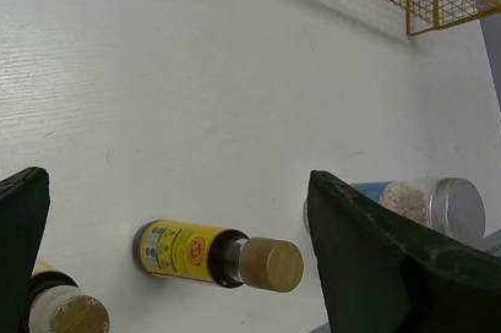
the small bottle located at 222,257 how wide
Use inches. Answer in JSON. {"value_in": 1.3}
